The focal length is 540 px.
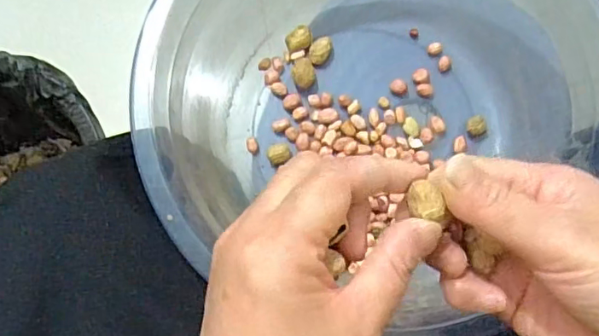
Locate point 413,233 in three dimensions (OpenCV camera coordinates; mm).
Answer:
(42, 24, 197)

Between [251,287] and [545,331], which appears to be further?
[545,331]

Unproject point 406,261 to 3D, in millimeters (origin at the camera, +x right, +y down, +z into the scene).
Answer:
(39, 34, 193)

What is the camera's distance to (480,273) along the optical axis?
0.738 ft

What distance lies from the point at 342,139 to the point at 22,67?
0.31m

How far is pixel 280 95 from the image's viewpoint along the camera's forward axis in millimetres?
445

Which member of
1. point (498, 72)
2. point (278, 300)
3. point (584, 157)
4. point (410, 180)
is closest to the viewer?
point (278, 300)

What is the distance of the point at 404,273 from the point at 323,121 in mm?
259

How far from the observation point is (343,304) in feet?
0.59

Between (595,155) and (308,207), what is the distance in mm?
251

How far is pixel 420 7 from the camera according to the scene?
44.9 centimetres

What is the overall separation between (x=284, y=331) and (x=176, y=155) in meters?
0.20

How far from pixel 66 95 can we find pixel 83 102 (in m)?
0.02

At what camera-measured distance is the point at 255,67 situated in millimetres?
452

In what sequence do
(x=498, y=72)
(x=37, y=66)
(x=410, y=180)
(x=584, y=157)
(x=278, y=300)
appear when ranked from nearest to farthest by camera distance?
(x=278, y=300) < (x=410, y=180) < (x=584, y=157) < (x=498, y=72) < (x=37, y=66)

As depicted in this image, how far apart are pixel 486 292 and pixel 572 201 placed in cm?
4.8

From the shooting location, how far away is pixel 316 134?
437 millimetres

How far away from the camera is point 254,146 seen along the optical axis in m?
0.44

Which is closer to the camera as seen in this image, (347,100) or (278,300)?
(278,300)

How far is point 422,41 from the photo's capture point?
45.8 cm

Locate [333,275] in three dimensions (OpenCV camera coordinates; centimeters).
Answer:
(1.2, 3.8, 19.3)

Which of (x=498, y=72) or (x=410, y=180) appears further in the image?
(x=498, y=72)

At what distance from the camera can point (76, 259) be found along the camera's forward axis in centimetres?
32.0
